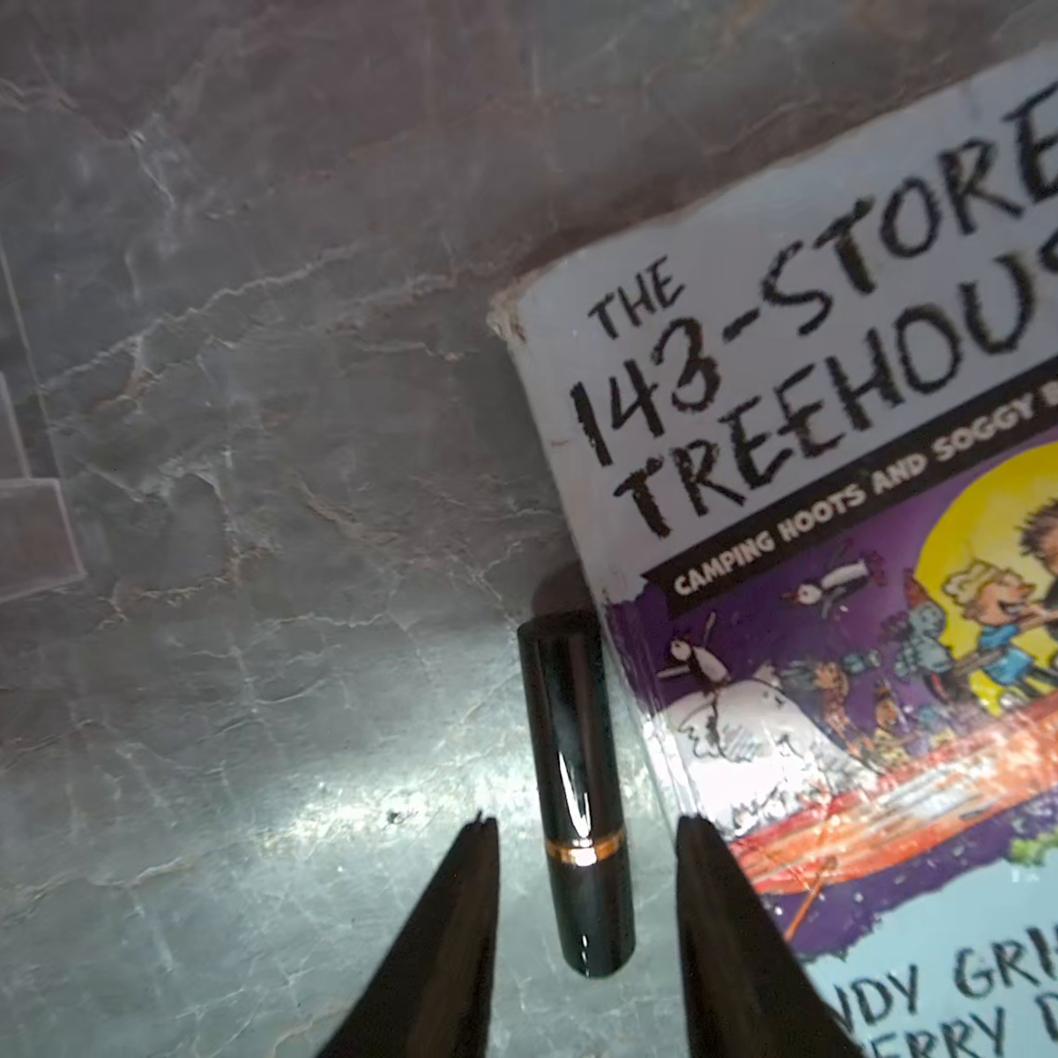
Q: Can you estimate how wide the lipstick at pixel (585, 850) actually is? Measure in inches.
A: 0.7 inches
Q: Say the depth of the lipstick at pixel (585, 850).
[1] 5.4 inches
[2] 2.8 inches
A: 1
